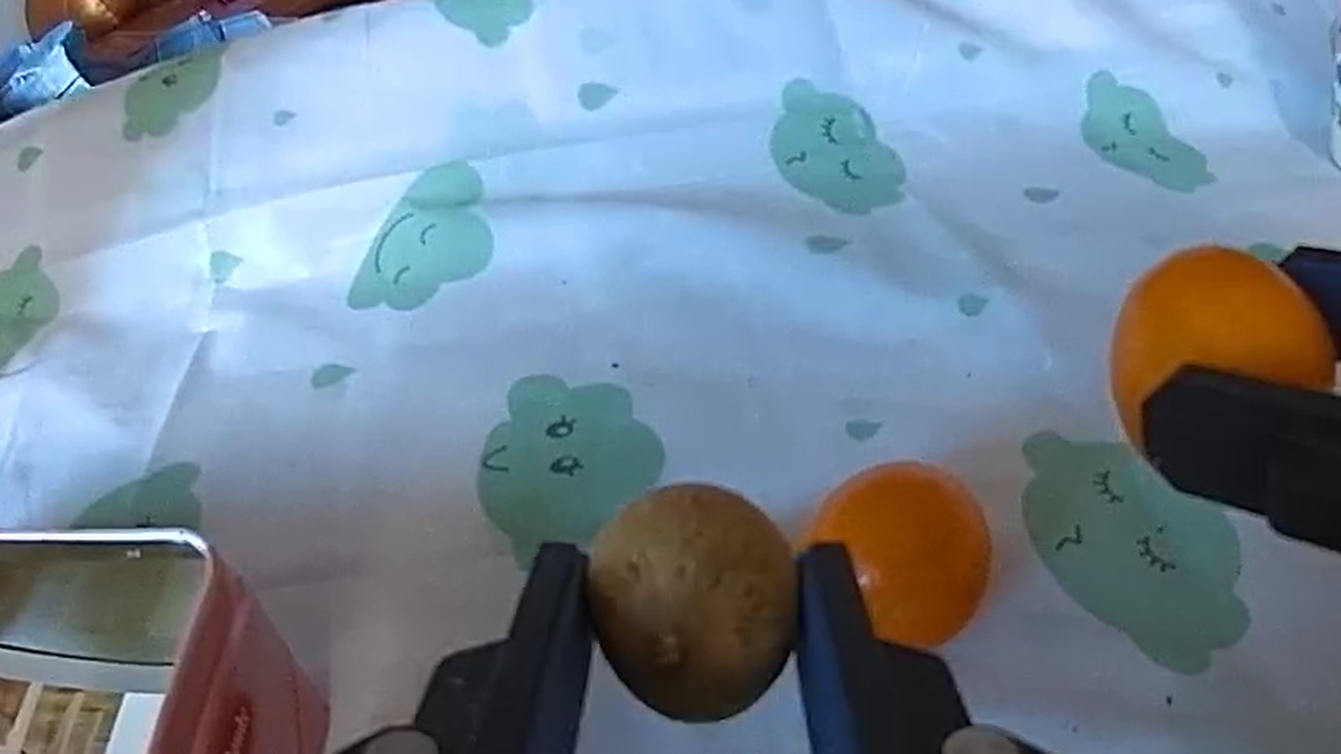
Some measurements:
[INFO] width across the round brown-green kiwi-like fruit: 1 inch
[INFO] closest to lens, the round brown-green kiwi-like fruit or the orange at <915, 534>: the round brown-green kiwi-like fruit
